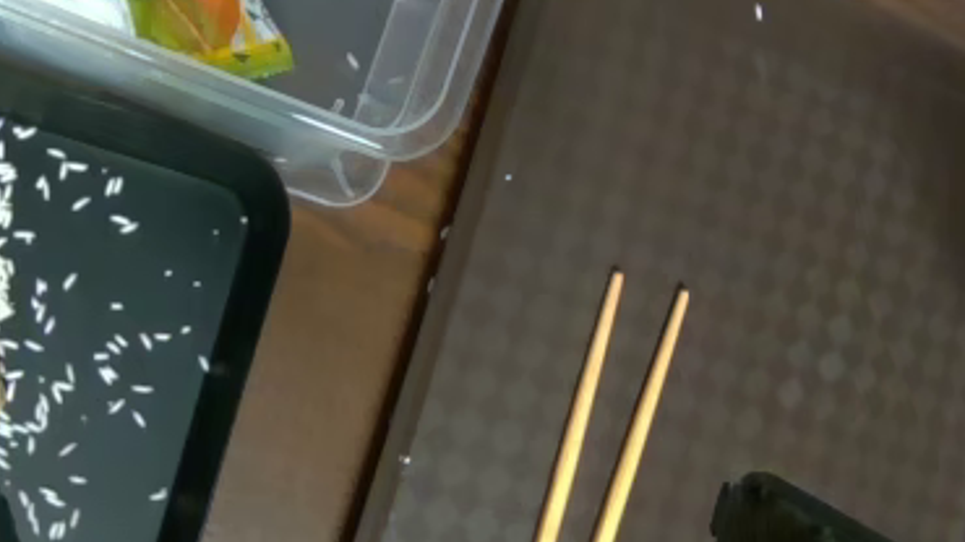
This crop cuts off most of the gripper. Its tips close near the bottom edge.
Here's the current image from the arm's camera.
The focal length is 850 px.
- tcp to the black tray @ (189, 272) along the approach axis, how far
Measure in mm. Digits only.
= 203
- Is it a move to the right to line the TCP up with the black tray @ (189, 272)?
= No
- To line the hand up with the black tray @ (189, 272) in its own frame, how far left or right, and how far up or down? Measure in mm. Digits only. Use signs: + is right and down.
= [-63, 82]
